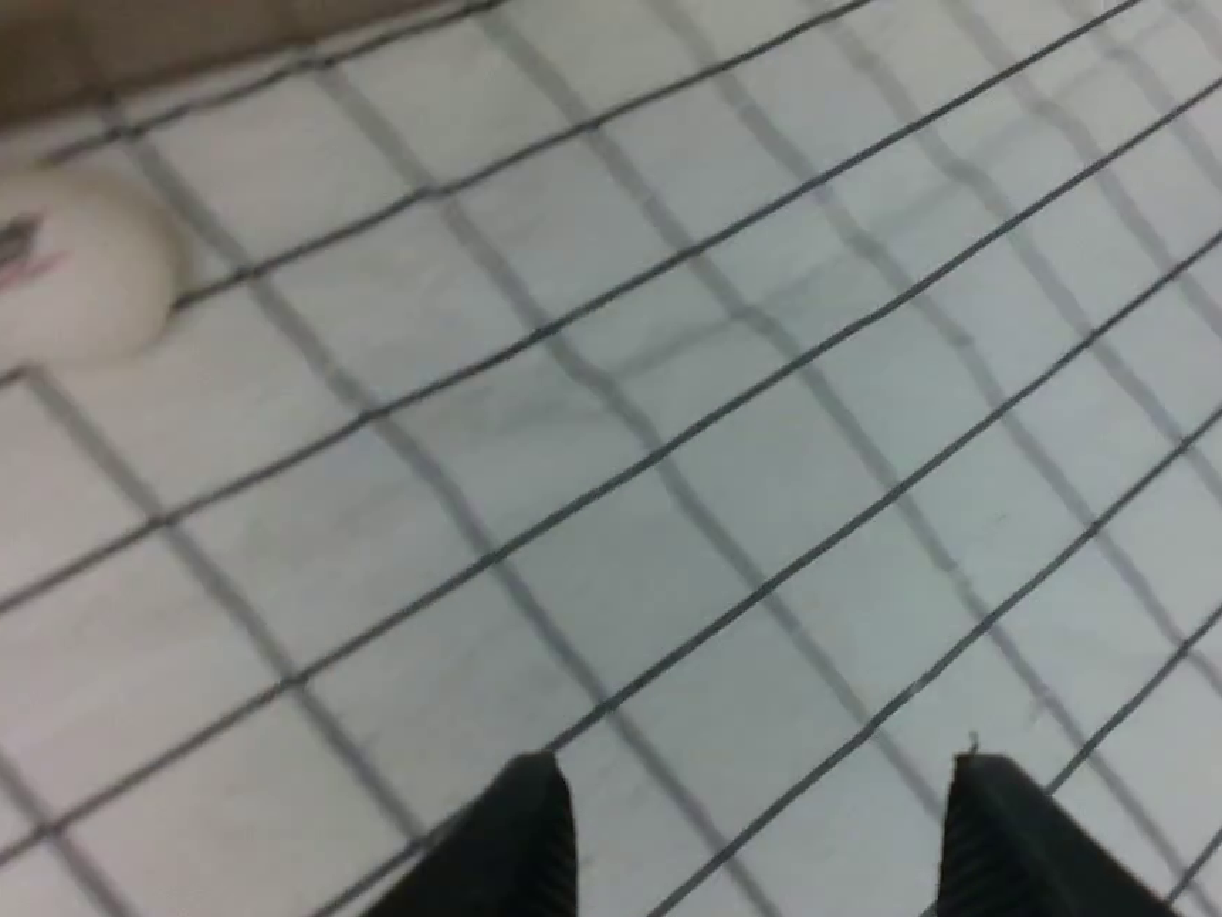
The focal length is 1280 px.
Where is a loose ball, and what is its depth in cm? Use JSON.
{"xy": [53, 261], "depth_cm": 21.7}
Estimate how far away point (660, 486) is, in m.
0.29
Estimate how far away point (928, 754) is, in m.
0.30
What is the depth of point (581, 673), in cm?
27.1
